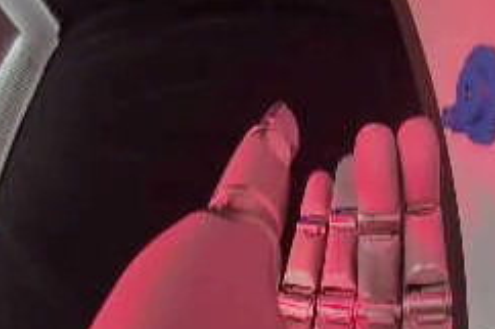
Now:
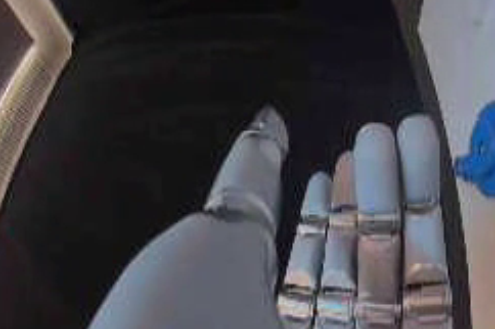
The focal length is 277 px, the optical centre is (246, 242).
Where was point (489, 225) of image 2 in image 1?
[479, 173]
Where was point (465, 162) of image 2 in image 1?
[452, 112]
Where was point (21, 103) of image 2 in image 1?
[9, 96]
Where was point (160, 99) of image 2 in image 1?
[148, 80]
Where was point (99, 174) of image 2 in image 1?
[89, 160]
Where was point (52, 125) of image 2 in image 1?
[41, 116]
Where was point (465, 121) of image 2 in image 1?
[451, 70]
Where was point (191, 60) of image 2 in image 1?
[177, 39]
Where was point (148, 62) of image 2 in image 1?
[135, 45]
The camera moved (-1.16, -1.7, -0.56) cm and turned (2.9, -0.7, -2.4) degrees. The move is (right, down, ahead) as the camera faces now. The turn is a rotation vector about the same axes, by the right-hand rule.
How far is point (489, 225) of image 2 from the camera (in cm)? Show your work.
Match in image 1: (479, 173)
Lens distortion: too large to triangulate
Estimated depth ≈ 18.7 cm
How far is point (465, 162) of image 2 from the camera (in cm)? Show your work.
Match in image 1: (452, 112)
Lens distortion: too large to triangulate
Estimated depth ≈ 20.3 cm
